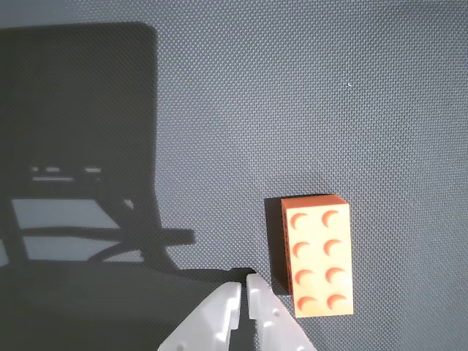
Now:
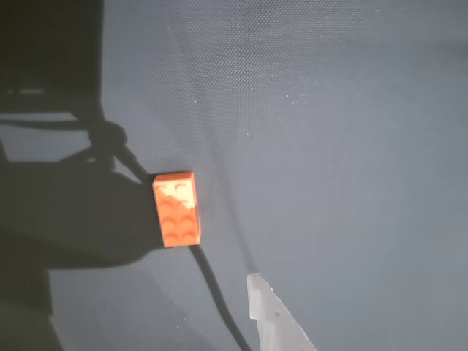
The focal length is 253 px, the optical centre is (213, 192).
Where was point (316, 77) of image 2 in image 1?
out of view
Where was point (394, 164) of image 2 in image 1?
out of view
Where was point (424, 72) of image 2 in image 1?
out of view
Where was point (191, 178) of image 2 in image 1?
moved
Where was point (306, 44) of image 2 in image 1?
out of view
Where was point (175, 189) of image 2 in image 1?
moved
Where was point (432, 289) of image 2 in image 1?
out of view
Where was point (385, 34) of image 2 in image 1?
out of view
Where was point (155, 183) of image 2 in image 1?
moved
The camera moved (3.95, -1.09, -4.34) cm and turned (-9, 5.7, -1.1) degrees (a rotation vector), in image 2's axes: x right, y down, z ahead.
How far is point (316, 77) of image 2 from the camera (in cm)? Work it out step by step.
Same point in image 1: out of view, so can't triangulate
Estimated depth ≈ 11.0 cm
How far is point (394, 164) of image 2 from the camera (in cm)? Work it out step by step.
Same point in image 1: out of view, so can't triangulate
Estimated depth ≈ 12.1 cm
